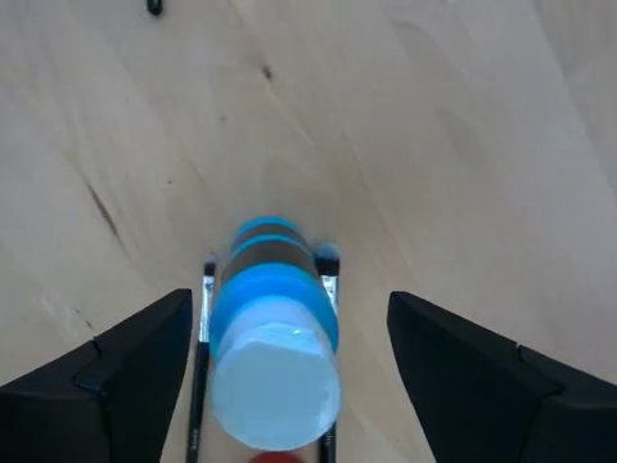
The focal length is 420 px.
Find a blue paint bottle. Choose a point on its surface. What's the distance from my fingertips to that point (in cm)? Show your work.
Where the fingertips would meet: pixel (289, 308), depth ~ 11.0 cm
Blue paint bottle: pixel (273, 327), depth ~ 8.4 cm
Forward = object depth - fingertip depth = 8.4 - 11.0 = -2.6 cm
Right of the fingertips ~ -0.6 cm
Down from the fingertips ~ -0.1 cm
Total distance = sqrt(forward**2 + right**2 + down**2) = sqrt((-2.6)**2 + (-0.6)**2 + (-0.1)**2) = 2.7 cm
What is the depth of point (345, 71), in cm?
16.2
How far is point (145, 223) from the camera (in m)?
0.178
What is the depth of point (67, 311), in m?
0.188
